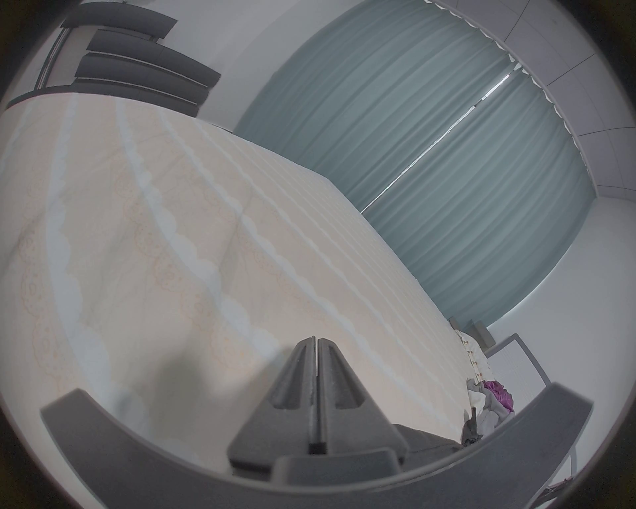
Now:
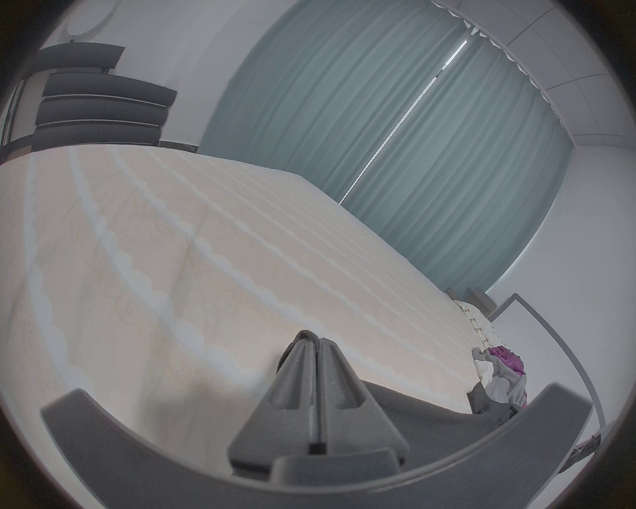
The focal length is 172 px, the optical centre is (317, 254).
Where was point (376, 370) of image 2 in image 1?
[393, 378]
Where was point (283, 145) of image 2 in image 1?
[315, 147]
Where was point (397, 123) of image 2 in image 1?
[430, 145]
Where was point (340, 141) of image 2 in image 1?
[372, 153]
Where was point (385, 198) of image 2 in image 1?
[406, 217]
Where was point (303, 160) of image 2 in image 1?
[332, 164]
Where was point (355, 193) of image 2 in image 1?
[377, 206]
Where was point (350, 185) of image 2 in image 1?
[374, 197]
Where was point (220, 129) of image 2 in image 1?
[256, 119]
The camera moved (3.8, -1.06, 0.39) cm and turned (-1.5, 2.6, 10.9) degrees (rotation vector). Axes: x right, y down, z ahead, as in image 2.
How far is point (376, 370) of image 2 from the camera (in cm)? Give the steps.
Same point in image 1: (393, 378)
Lens distortion: too large to triangulate
Depth ≈ 16.4 cm
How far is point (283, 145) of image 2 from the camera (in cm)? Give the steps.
Same point in image 1: (315, 147)
Lens distortion: too large to triangulate
Depth ≈ 130.3 cm
